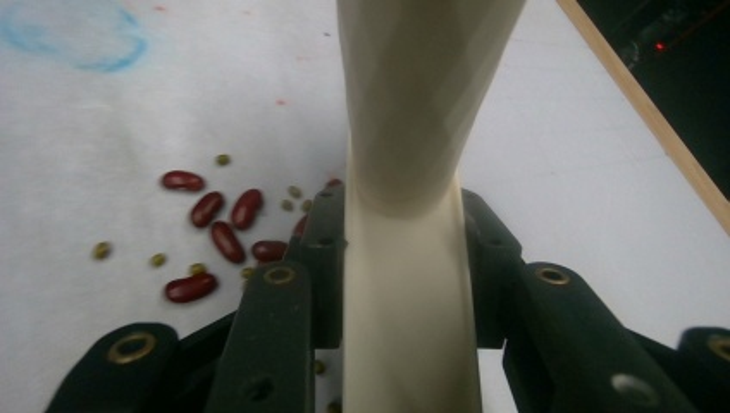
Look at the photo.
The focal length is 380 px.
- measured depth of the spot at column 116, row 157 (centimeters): 13.6
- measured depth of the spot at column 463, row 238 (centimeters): 8.9
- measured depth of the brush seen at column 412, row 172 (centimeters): 8.4
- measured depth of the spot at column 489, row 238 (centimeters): 8.4
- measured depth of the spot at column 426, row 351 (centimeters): 7.4
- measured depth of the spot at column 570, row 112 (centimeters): 27.8
